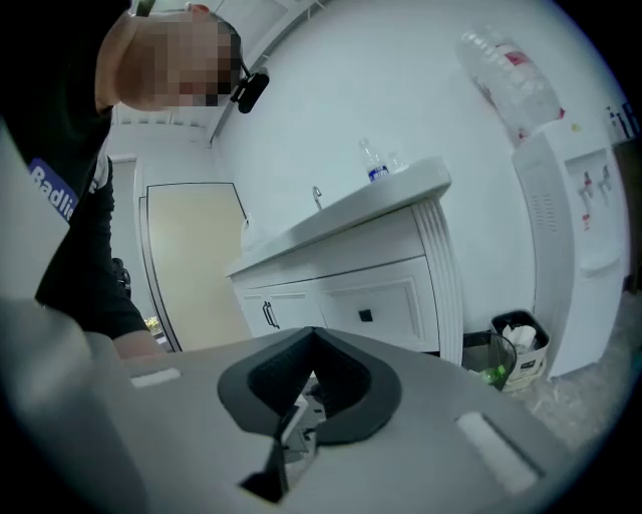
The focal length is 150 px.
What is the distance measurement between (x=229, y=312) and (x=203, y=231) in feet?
2.513

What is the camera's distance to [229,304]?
1128mm

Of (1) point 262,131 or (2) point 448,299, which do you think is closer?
(2) point 448,299

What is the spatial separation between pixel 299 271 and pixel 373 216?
28.0cm

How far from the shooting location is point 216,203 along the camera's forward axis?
135.4 centimetres

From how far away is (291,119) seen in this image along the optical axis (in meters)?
0.894

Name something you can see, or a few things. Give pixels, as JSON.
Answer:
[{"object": "small waste bin", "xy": [519, 349]}]

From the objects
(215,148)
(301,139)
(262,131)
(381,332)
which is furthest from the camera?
(215,148)

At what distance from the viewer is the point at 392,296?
30.5cm

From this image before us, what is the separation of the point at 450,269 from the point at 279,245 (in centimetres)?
40.4

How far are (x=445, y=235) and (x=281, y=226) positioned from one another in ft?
3.714

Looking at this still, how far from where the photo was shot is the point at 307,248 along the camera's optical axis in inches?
16.49

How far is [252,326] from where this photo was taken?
2.693 ft

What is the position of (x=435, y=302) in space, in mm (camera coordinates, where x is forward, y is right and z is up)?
(250, 232, -99)

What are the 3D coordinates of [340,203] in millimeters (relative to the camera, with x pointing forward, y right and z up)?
(274, 40, 94)

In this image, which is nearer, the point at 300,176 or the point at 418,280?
the point at 418,280

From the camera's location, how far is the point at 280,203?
3.766 ft

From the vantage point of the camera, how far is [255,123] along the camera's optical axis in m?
1.136
